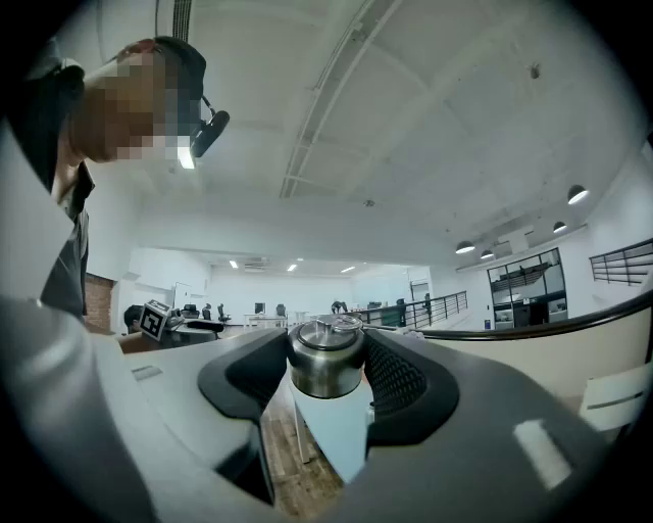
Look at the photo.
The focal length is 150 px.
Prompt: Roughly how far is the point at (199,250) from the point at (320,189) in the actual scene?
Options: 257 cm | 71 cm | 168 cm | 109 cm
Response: 257 cm

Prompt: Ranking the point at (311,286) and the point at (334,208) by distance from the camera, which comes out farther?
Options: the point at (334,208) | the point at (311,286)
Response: the point at (311,286)

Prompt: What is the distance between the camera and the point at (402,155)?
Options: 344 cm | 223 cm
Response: 223 cm

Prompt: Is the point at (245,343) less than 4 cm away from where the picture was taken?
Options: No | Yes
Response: No

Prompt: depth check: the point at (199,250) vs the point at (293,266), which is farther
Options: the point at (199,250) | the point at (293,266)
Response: the point at (293,266)

